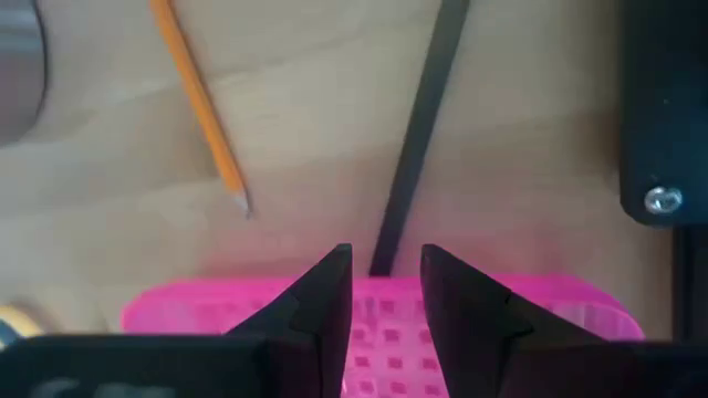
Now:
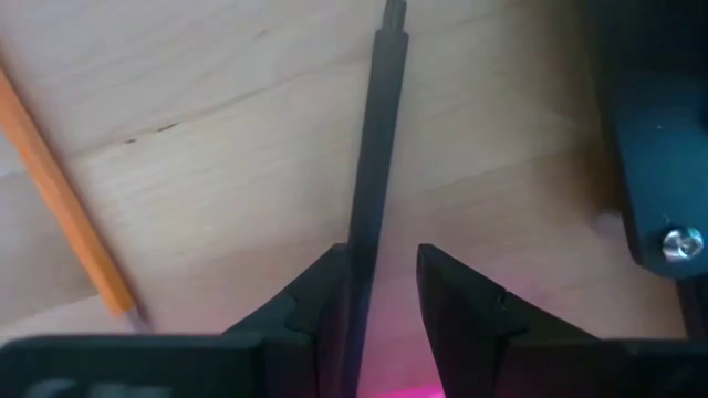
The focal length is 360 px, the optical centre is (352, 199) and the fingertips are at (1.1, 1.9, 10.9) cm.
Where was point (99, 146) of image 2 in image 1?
[228, 71]
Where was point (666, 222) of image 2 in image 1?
[654, 181]
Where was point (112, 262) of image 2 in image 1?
[230, 155]
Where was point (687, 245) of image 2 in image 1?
[666, 201]
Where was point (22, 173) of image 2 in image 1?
[178, 83]
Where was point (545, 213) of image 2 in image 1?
[565, 162]
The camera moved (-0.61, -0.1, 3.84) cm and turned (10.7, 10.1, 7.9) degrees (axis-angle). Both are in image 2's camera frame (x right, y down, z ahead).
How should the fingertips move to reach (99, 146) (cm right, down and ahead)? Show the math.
In image 1: (228, 71)
Lens distortion: small
Without the rotation = (228, 71) rotated by (-10.7, -10.1, -7.9) degrees = (146, 158)
Shift in x = 146 - 99 = 47 px
Pixels from centre = 146 - 352 = -206 px
Depth = (focal length * move right - pixels from centre * move ahead) / shift = (360 * (-0.61) - (-206) * 3.84) / 47 = (-219.6 - (-791.04)) / 47 = 571.44 / 47 = 12.2 cm
Right of the camera = (x - centre x) * depth / focal length = (99 - 352) * 12.2 / 360 = -8.6 cm
Down from the camera = (y - centre y) * depth / focal length = (146 - 199) * 12.2 / 360 = -1.8 cm
From the fingertips = (right, down, depth) - fingertips = (-8.6, -1.8, 12.2) - (1.1, 1.9, 10.9) = (-9.7, -3.7, 1.3) cm
Is that point where the fingertips would close? no
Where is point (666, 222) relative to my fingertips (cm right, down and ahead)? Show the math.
In image 1: (654, 181)
Lens distortion: small
Without the rotation = (654, 181) rotated by (-10.7, -10.1, -7.9) degrees = (558, 214)
Shift in x = 558 - 666 = -108 px
Pixels from centre = 558 - 352 = 206 px
Depth = (focal length * move right - pixels from centre * move ahead) / shift = (360 * (-0.61) - 206 * 3.84) / (-108) = (-219.6 - 791.04) / (-108) = -1010.64 / (-108) = 9.4 cm
Right of the camera = (x - centre x) * depth / focal length = (666 - 352) * 9.4 / 360 = 8.2 cm
Down from the camera = (y - centre y) * depth / focal length = (222 - 199) * 9.4 / 360 = 0.6 cm
From the fingertips = (right, down, depth) - fingertips = (8.2, 0.6, 9.4) - (1.1, 1.9, 10.9) = (7.1, -1.3, -1.5) cm
Is that point where the fingertips would close? no
